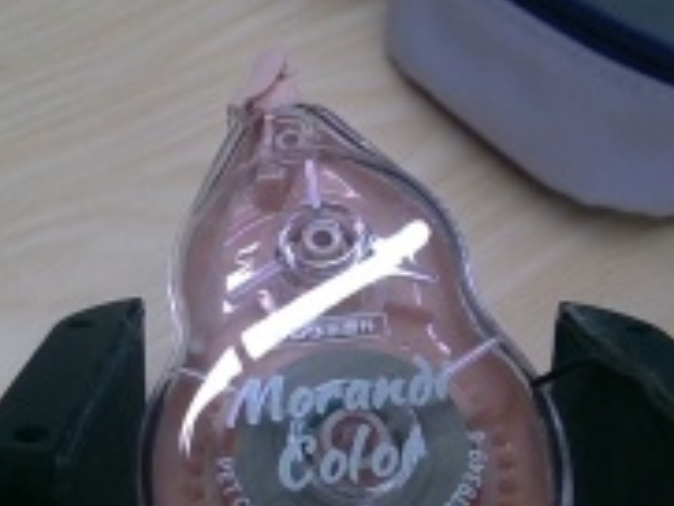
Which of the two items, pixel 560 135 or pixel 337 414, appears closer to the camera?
pixel 337 414

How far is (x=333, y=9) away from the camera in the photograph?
23.9 cm

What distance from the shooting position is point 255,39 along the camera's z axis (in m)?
0.230

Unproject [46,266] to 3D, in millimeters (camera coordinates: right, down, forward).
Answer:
(-67, 3, 182)

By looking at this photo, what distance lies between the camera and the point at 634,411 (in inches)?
3.34

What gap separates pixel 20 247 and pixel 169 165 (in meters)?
0.041

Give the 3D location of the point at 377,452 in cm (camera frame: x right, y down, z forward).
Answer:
(0.4, 1.9, 7.5)

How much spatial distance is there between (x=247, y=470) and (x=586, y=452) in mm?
43

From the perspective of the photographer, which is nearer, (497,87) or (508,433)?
(508,433)

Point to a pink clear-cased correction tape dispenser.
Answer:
(351, 437)

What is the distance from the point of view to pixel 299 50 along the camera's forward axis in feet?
0.746

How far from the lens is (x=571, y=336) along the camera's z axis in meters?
0.100

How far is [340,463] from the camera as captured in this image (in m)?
0.074

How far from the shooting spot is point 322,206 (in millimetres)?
96

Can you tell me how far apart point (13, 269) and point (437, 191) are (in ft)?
0.333

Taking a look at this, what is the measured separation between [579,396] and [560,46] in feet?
0.326

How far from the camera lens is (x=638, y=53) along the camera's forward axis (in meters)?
0.165

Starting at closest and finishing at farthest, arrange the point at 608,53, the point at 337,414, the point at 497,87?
1. the point at 337,414
2. the point at 608,53
3. the point at 497,87
